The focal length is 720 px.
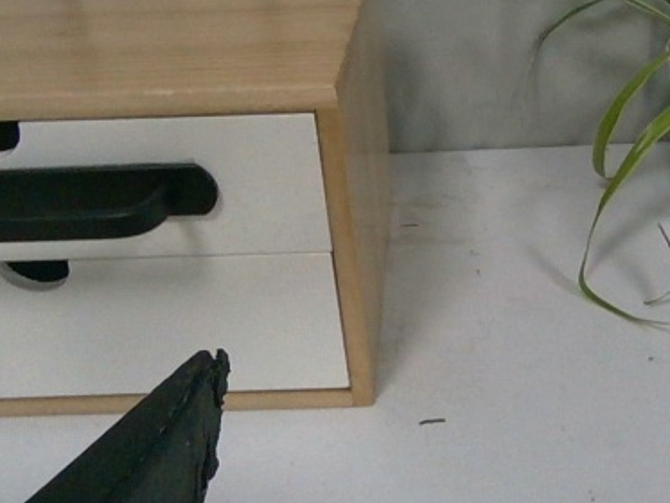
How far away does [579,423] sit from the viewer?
1.416 ft

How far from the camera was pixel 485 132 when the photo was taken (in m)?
0.718

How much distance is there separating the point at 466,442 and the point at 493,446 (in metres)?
0.016

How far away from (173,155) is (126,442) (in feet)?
0.936

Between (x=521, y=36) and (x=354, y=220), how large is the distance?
364mm

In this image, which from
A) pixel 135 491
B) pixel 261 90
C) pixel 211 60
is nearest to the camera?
pixel 135 491

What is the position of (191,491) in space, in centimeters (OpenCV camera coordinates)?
(-1.7, 3.0, 9.4)

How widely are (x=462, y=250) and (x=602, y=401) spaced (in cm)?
18.9

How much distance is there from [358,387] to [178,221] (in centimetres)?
15.4

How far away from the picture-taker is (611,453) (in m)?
0.410

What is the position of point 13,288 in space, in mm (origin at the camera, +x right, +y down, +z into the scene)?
(-175, 19, 419)

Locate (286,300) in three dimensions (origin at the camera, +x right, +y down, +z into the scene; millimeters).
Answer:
(-26, 27, 405)

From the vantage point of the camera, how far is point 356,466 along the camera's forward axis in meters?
0.426

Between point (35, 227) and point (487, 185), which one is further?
point (487, 185)

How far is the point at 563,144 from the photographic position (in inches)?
28.42

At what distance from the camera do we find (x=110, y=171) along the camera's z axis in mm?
360

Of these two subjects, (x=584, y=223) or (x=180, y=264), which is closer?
(x=180, y=264)

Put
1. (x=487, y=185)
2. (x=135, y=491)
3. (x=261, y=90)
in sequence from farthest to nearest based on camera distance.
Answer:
1. (x=487, y=185)
2. (x=261, y=90)
3. (x=135, y=491)

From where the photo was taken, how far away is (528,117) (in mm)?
702

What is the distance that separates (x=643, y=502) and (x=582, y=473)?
36 millimetres

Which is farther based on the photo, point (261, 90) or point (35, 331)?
point (35, 331)

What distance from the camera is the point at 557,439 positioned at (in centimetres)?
42.4

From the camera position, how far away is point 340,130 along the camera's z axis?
0.341 metres
